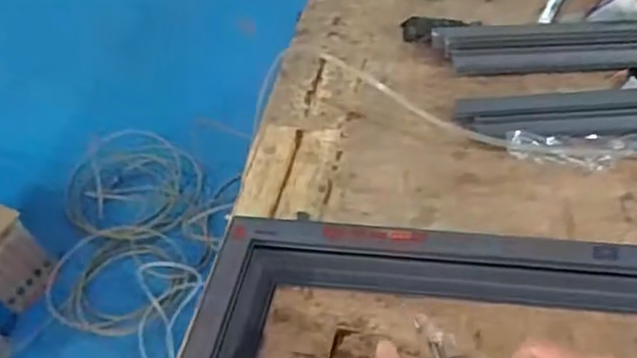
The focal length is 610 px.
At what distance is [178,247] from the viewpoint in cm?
176.5

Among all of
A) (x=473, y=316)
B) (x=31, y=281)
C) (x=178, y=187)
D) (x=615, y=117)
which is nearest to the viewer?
(x=473, y=316)

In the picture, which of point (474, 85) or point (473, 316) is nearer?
point (473, 316)

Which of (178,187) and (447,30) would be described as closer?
(447,30)

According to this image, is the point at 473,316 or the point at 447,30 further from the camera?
the point at 447,30

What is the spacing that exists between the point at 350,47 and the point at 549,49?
29.4 cm

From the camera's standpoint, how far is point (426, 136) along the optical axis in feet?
2.62

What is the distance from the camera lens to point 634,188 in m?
0.69

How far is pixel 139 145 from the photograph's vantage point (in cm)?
192.9

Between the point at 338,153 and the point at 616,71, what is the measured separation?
40.2 cm

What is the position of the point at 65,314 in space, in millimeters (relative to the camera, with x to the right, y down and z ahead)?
(-625, 348, 1679)

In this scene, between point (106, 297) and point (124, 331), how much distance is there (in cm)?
16.5

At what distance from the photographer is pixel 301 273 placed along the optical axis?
0.72 m

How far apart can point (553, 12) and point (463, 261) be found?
468 millimetres

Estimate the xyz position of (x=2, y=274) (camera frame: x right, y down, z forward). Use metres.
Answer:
(-0.738, 0.235, 1.623)

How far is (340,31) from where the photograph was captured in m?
0.97

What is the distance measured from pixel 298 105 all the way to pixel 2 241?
105.8cm

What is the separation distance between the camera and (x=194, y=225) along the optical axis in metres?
1.66

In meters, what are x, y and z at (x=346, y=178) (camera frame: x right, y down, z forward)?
(0.039, 0.000, 0.790)

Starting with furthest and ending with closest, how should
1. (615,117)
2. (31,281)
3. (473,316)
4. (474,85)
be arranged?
(31,281) → (474,85) → (615,117) → (473,316)

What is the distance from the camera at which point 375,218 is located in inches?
29.08

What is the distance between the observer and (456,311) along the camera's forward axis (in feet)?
2.12

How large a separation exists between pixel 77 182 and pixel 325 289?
1386 millimetres
